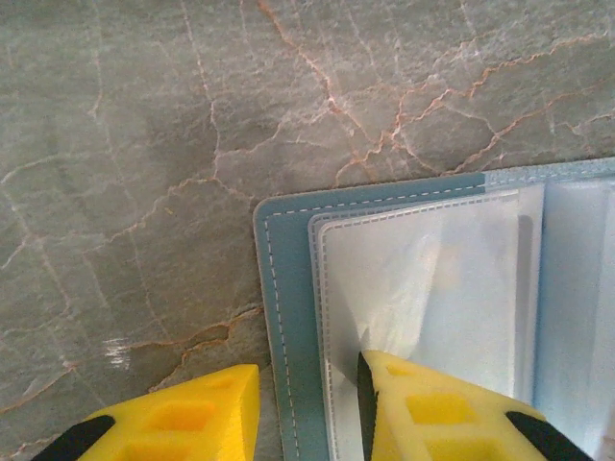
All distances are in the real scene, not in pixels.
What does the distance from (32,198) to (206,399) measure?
0.055 meters

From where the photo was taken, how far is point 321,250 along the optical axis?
92 millimetres

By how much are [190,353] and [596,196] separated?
0.387 ft

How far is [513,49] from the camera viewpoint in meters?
0.093

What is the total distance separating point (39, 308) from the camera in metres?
0.083

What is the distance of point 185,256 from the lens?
0.087 meters

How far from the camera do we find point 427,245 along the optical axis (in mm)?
97

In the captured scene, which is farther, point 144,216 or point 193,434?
point 144,216

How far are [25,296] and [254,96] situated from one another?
0.219 feet

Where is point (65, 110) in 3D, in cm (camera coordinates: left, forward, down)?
(4.8, 7.6, -2.5)

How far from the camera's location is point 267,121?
0.278ft

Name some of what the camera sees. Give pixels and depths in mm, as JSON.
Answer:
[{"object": "card holder", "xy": [288, 288], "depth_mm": 93}]

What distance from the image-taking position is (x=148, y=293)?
0.087 meters

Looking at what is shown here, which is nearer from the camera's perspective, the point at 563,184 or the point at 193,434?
the point at 193,434

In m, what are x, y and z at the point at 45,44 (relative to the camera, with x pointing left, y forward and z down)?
(0.050, 0.073, -0.036)

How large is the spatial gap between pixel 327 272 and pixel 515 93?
2.61 inches

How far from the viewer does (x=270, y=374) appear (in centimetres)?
9.8

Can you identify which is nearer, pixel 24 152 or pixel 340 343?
pixel 24 152
